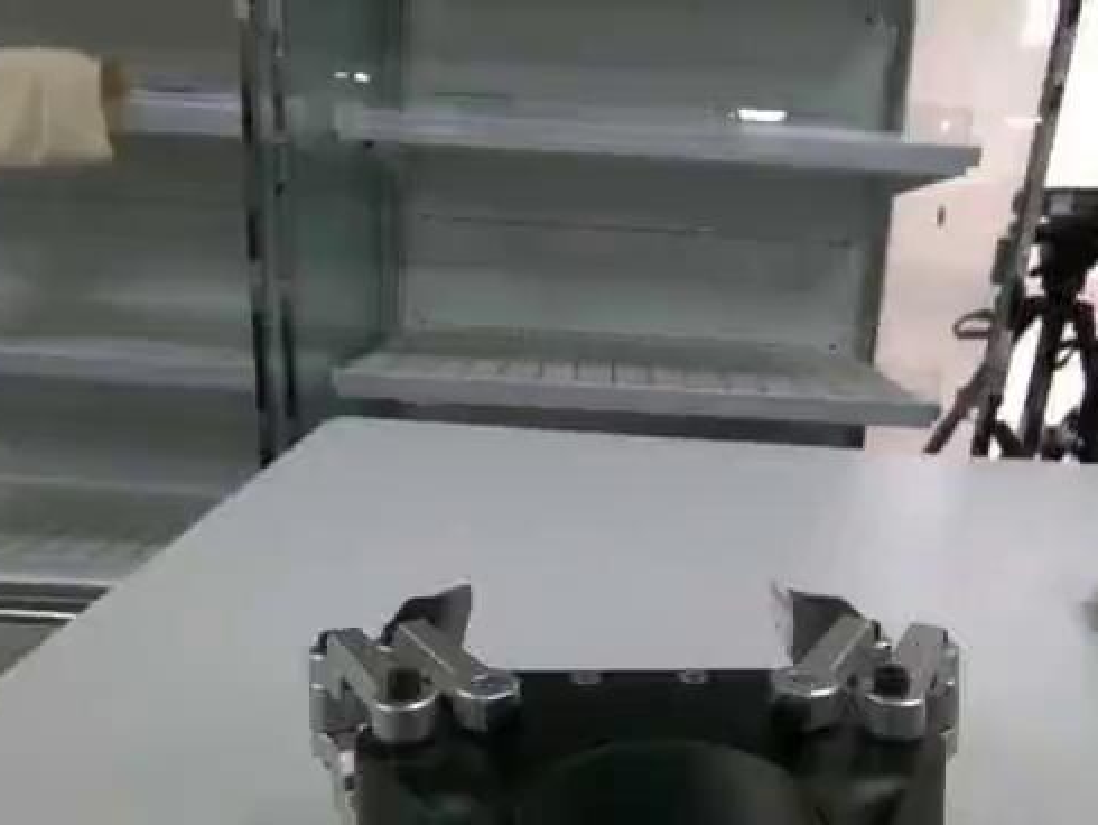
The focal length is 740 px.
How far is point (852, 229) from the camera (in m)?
1.379
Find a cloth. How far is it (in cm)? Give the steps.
Pixel: (32, 90)
Opposite edges: (33, 49), (39, 165)
Size in pixels = √((39 - 33)² + (165 - 49)²) = 116 px
Physical size ≈ 15.1 cm
Distance from the camera = focal length × physical size / size in pixels = 740 × 15.1 / 116 = 96.3 cm
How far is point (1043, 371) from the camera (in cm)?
118.7
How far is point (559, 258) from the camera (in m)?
1.400
